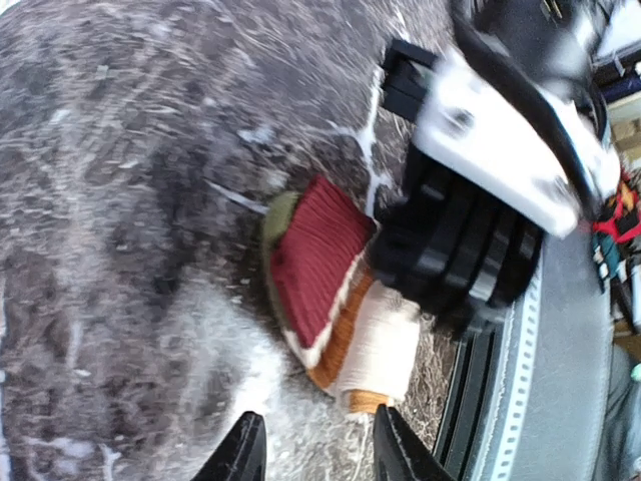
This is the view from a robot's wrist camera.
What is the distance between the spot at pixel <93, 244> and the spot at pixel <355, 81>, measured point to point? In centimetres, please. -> I get 17.8 cm.
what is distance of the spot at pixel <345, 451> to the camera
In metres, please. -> Somewhere near 0.152 m.
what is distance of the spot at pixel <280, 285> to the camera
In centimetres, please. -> It's 13.3 cm away.
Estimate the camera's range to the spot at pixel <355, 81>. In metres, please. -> That's 0.205 m.
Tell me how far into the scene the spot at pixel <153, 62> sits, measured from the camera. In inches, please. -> Its depth is about 5.4 in.
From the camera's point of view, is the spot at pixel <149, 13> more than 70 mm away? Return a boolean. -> true
